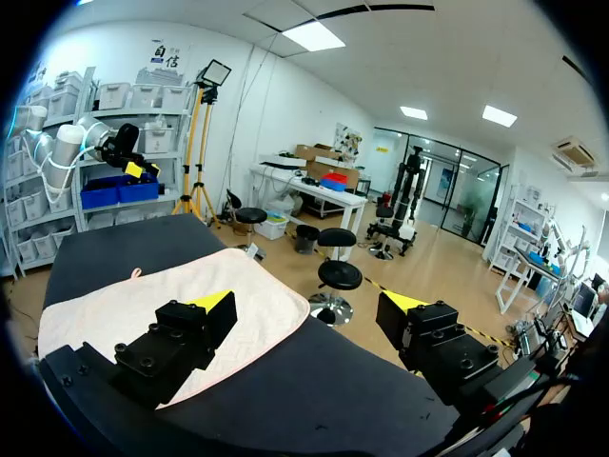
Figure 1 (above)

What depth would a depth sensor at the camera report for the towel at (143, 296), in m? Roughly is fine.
0.3

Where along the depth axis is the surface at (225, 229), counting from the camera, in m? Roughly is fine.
2.3

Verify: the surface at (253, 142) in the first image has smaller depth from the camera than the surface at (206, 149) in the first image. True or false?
False.

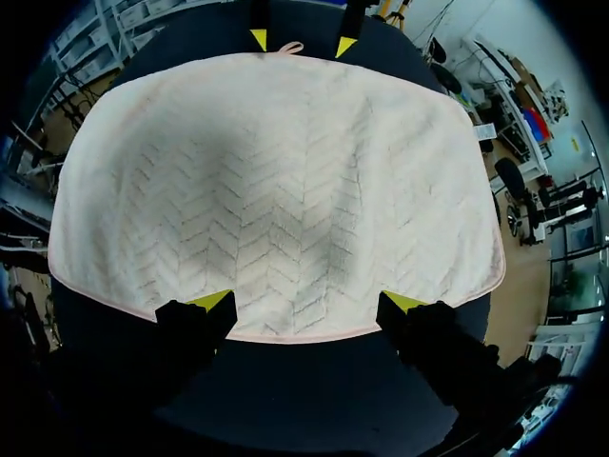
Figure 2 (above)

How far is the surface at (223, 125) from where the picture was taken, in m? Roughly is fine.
0.2

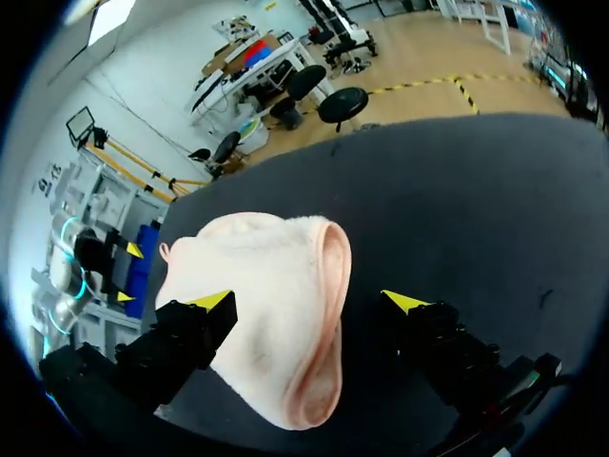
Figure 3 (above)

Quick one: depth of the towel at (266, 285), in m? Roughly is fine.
0.2

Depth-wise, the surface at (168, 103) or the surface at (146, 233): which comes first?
surface at (146, 233)

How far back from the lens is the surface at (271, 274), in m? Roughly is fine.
0.2

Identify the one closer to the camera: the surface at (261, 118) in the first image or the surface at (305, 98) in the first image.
surface at (261, 118) in the first image

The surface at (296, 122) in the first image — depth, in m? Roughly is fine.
2.7

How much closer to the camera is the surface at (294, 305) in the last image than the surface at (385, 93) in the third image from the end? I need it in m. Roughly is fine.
2.4

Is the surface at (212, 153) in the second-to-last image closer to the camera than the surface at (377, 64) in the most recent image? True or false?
True.

